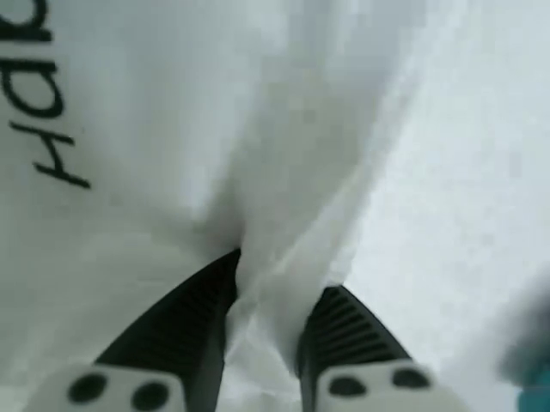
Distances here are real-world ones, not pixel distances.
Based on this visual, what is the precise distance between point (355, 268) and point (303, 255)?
1.41 inches

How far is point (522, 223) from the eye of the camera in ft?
0.437

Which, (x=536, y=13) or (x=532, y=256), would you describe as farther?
(x=532, y=256)

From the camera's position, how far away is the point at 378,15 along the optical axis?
99 mm

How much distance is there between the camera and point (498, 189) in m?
0.127

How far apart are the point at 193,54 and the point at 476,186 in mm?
96

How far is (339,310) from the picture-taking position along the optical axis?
0.339ft

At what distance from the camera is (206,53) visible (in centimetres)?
10.2

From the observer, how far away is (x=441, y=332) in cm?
16.4

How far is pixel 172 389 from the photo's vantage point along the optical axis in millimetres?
72

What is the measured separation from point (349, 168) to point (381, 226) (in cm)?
3.0

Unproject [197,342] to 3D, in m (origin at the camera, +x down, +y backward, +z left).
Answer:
(0.031, -0.089, 0.020)

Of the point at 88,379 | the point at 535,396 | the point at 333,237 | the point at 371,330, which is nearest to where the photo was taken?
the point at 88,379

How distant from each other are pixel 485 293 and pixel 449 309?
0.049 feet

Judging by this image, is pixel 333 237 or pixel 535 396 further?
pixel 535 396

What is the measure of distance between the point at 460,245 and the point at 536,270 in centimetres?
3.2

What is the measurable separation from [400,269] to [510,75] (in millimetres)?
74

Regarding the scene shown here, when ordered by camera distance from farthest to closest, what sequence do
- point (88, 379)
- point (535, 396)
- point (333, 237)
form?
1. point (535, 396)
2. point (333, 237)
3. point (88, 379)

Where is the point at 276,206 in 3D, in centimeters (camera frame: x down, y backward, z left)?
(0.0, -12.3, 0.2)

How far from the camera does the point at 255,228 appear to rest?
12.5 cm

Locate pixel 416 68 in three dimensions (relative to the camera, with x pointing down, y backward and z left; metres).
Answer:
(-0.038, -0.107, -0.037)

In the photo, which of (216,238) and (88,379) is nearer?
(88,379)

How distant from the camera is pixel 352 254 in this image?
0.459 ft
